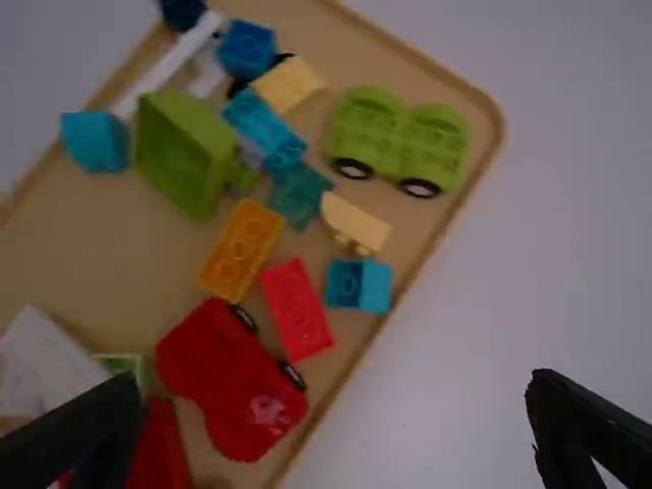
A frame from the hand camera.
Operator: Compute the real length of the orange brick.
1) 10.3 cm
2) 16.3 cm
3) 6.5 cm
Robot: 3
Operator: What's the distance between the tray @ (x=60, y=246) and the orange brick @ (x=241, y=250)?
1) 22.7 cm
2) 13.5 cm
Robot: 2
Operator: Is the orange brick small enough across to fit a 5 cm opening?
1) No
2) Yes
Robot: 2
